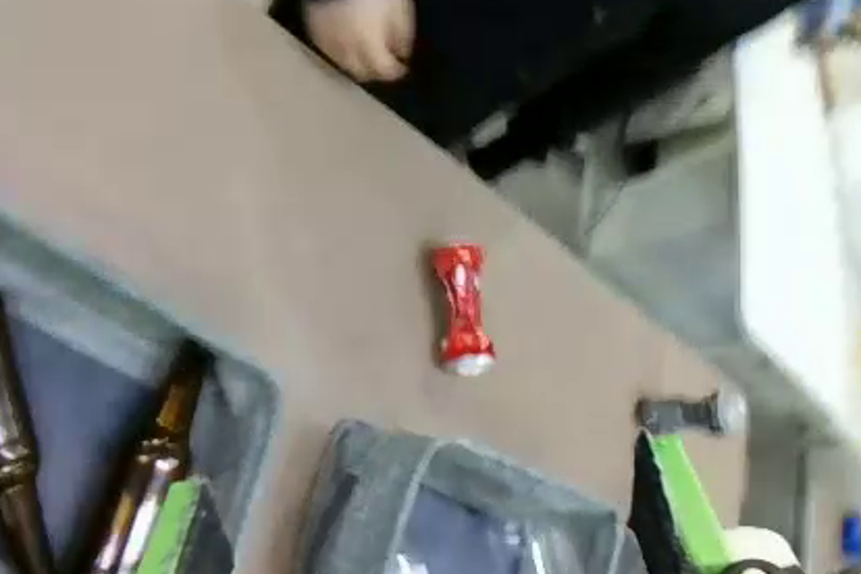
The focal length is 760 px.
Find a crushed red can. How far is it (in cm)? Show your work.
Location: (464, 346)
Edges: (459, 243), (468, 374)
Size in the image = sqrt((468 - 459)^2 + (374 - 243)^2) = 131 px
Actual size: about 12.3 cm
Distance from the camera = focal length * actual size / size in the image = 760 * 12.3 / 131 = 71.4 cm
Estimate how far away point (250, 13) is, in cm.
65.8
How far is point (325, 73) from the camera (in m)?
0.70
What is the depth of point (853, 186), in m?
1.86
